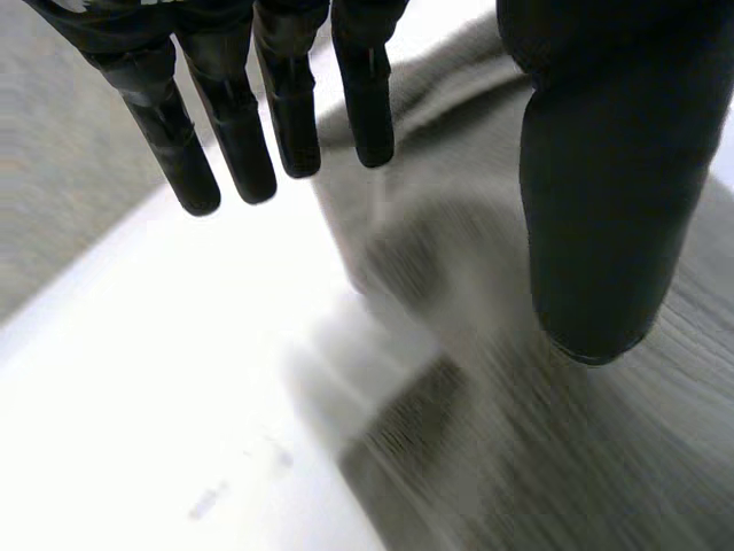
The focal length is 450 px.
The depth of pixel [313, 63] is 0.722 meters.
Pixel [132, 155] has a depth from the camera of 0.666 meters.
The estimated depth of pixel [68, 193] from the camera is 0.638 meters.
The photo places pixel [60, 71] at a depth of 0.589 meters.
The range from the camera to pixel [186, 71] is 0.666 meters.
